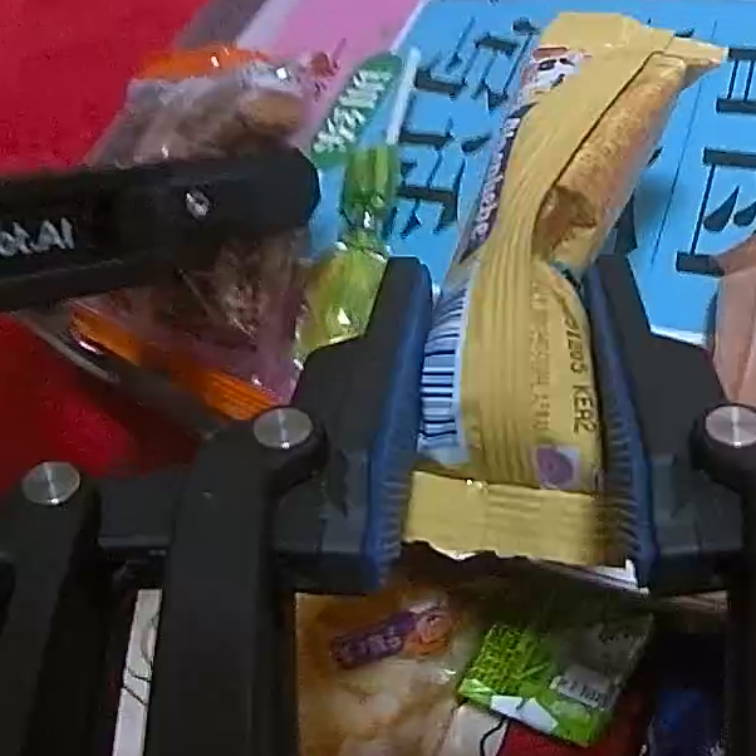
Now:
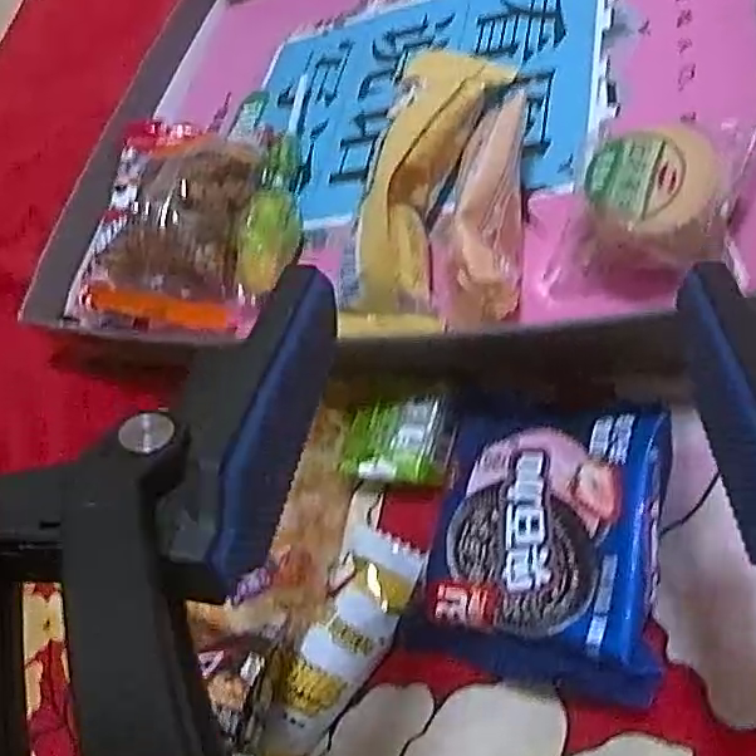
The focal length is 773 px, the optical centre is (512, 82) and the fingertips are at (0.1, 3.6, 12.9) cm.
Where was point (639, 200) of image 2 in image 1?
out of view
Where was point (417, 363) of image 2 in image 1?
[621, 593]
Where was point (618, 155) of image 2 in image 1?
out of view
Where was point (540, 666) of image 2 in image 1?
out of view
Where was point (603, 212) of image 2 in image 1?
out of view
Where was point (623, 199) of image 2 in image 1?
out of view
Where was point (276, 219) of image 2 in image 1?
[364, 286]
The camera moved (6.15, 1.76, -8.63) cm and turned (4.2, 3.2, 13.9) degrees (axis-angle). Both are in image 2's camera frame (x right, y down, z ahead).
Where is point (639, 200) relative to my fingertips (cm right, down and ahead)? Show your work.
Same point in image 1: out of view, so can't triangulate
Depth ~ 18.5 cm
Right of the camera = (x - centre x) * depth / focal length = (639 - 512) * 18.5 / 773 = 3.0 cm
Down from the camera = (y - centre y) * depth / focal length = (200 - 82) * 18.5 / 773 = 2.8 cm
From the fingertips = (right, down, depth) - fingertips = (3.0, 2.8, 18.5) - (0.1, 3.6, 12.9) = (2.9, -0.8, 5.6) cm
Between the fingers? no
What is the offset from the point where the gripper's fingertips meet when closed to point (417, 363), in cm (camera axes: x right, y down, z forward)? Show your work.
Same point in image 1: (621, 593)
Lens distortion: too large to triangulate
Depth ~ 19.1 cm
Right of the camera ~ -2.5 cm
Down from the camera ~ 7.3 cm
From the fingertips = (right, down, depth) - fingertips = (-2.5, 7.3, 19.1) - (0.1, 3.6, 12.9) = (-2.6, 3.7, 6.2) cm
Between the fingers? no
